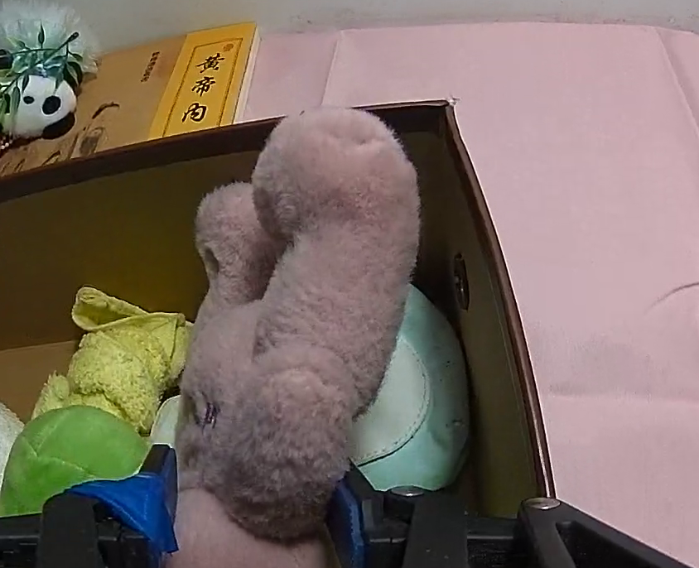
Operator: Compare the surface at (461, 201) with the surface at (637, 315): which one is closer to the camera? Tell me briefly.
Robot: the surface at (461, 201)
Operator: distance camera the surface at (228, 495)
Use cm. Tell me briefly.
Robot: That's 11.6 centimeters.
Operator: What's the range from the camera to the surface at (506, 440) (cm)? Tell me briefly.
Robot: Depth: 16.6 centimeters.
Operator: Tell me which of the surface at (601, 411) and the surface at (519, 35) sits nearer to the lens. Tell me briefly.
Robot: The nearer one is the surface at (601, 411).
